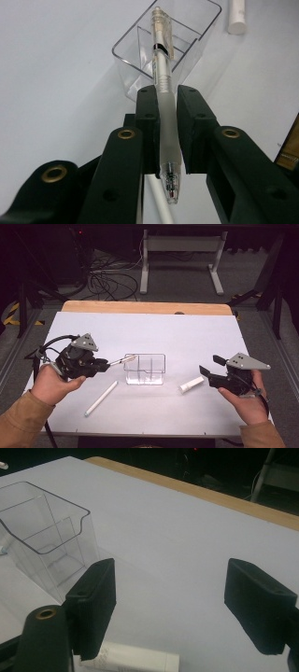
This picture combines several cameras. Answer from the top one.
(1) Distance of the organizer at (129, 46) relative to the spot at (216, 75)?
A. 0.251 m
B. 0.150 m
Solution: B
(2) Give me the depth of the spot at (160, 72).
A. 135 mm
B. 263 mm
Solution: A
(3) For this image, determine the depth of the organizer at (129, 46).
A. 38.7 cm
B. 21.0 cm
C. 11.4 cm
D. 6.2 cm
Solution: B
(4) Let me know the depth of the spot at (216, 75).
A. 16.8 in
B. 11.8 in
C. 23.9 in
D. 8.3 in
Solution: B
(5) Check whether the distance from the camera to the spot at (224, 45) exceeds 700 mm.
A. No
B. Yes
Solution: A
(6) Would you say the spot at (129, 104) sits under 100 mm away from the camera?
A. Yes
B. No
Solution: B
